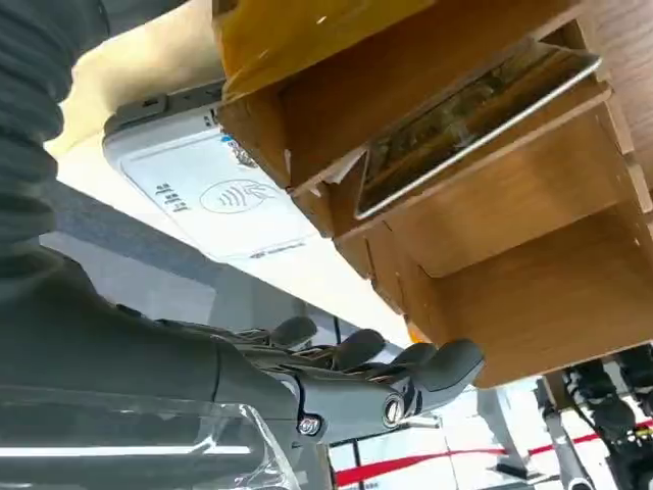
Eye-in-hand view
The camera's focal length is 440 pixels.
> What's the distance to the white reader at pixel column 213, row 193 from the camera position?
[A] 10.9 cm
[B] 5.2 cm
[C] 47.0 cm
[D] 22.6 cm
[D]
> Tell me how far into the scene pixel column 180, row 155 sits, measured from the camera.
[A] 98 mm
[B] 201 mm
[B]
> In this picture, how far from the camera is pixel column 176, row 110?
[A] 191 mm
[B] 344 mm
[A]
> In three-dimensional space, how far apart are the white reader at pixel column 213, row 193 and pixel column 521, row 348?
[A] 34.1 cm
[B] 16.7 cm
[B]
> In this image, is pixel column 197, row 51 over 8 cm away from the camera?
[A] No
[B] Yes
[B]
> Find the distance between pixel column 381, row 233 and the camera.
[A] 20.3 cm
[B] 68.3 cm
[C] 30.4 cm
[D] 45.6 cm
[A]
